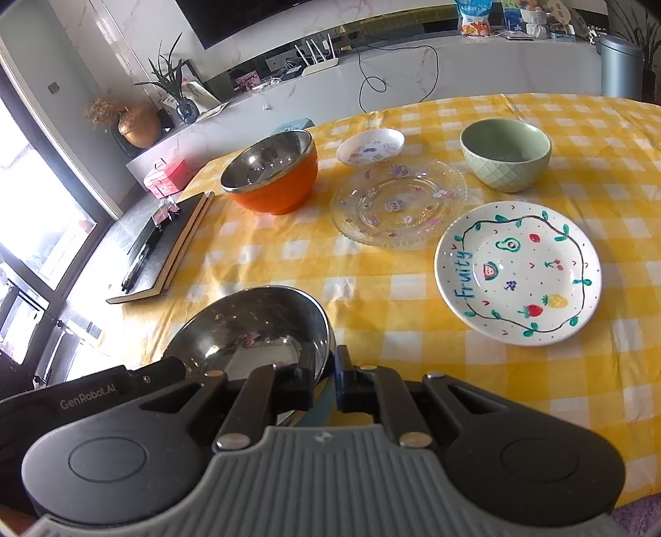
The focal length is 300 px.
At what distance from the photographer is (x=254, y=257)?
352mm

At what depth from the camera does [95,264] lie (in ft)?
5.785

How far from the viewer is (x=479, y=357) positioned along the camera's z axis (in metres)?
0.194

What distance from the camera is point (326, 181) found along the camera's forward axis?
0.397 metres

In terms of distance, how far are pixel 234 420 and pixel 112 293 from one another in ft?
1.494

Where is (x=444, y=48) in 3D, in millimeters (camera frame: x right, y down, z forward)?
(540, -1044, 1045)

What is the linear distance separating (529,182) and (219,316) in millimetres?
291

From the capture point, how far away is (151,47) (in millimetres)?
1330

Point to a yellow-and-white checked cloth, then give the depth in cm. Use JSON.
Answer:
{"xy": [372, 273], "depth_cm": 27.6}

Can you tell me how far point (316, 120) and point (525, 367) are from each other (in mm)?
1595

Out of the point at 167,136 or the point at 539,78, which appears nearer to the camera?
the point at 539,78

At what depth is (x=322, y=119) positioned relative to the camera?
4.844 ft

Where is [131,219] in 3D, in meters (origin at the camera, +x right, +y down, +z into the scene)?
(-1.401, -0.424, 1.902)

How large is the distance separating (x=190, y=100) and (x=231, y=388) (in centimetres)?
206.1

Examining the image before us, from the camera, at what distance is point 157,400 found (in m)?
0.069

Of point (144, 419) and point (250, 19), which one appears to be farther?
point (250, 19)

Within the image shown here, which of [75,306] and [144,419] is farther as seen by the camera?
[75,306]

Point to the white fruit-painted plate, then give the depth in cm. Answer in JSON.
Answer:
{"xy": [518, 273], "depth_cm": 21.2}

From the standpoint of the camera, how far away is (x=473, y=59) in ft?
3.420
